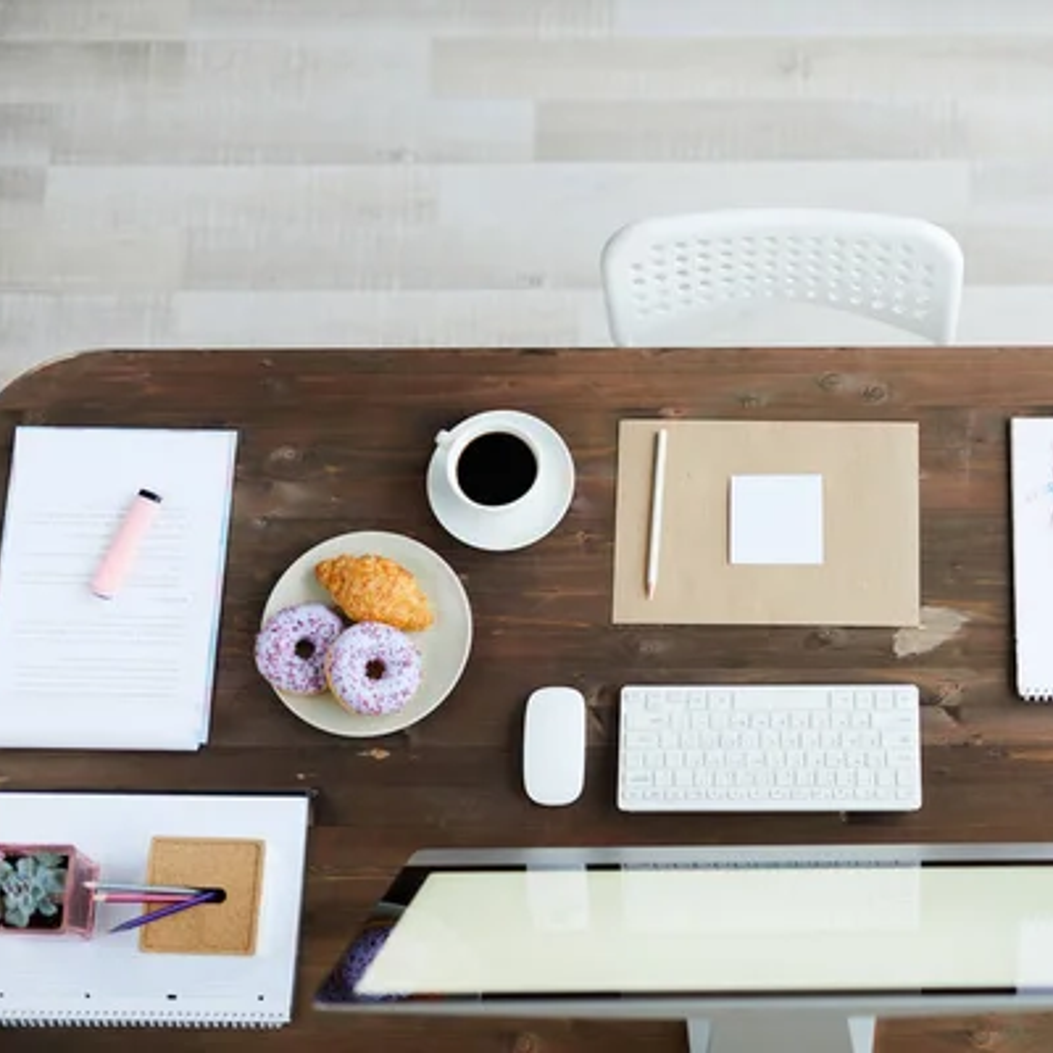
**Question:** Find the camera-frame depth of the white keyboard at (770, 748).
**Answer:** approximately 200.5 centimetres

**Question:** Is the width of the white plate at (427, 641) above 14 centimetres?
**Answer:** yep

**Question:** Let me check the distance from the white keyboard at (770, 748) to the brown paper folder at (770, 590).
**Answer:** approximately 15.7 centimetres

